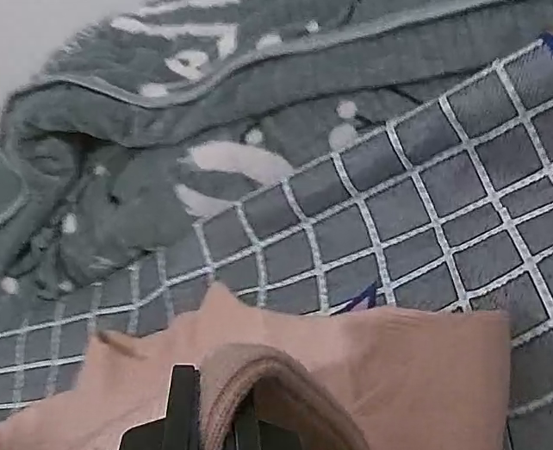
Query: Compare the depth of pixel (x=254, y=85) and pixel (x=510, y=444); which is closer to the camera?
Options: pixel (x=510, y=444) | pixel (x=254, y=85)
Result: pixel (x=510, y=444)
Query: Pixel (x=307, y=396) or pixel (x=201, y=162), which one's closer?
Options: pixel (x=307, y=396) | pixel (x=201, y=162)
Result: pixel (x=307, y=396)
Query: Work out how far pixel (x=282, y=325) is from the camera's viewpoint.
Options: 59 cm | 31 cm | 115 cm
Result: 31 cm
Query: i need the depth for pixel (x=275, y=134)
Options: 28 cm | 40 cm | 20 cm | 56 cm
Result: 40 cm
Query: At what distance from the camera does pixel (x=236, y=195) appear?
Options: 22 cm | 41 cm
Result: 41 cm
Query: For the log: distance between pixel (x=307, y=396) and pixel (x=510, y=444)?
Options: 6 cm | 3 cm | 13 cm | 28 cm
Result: 13 cm
